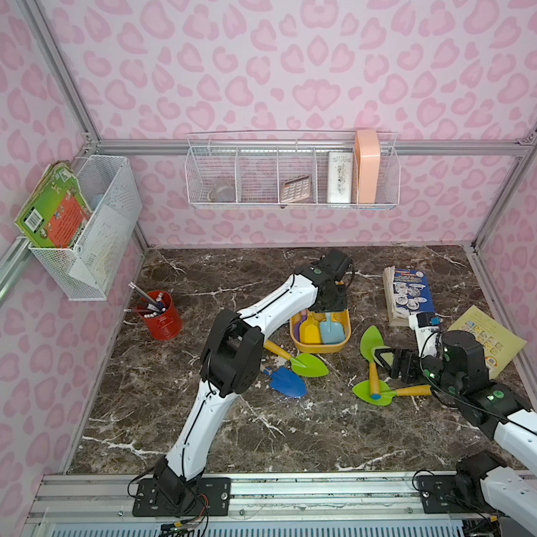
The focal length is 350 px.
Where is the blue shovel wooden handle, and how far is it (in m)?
(285, 380), 0.918 m
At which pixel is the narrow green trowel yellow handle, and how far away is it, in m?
(372, 338), 0.985 m
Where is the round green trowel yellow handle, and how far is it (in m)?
(363, 389), 0.894 m
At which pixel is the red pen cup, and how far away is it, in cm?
(156, 307), 97.4 cm
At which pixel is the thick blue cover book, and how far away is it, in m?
(408, 292), 1.073 m
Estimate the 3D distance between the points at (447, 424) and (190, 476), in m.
0.601
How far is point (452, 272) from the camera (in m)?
1.158
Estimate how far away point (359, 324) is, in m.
1.032
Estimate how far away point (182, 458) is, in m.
0.636
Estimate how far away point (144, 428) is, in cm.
84.8
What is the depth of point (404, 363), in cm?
70.6
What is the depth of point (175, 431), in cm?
84.2
